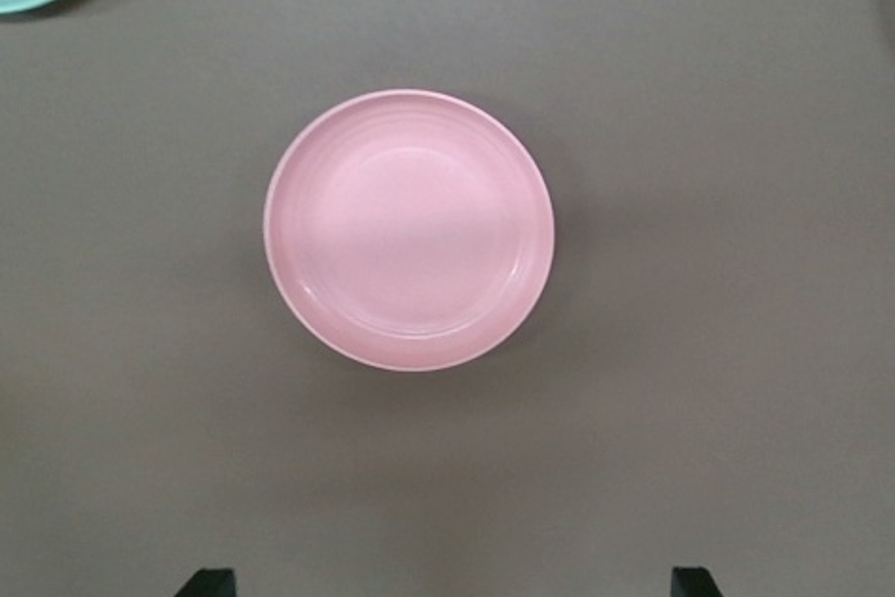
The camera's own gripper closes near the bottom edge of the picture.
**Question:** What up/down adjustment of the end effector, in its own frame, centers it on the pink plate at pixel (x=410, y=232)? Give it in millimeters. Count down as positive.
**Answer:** -83

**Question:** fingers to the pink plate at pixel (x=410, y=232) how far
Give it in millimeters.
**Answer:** 383

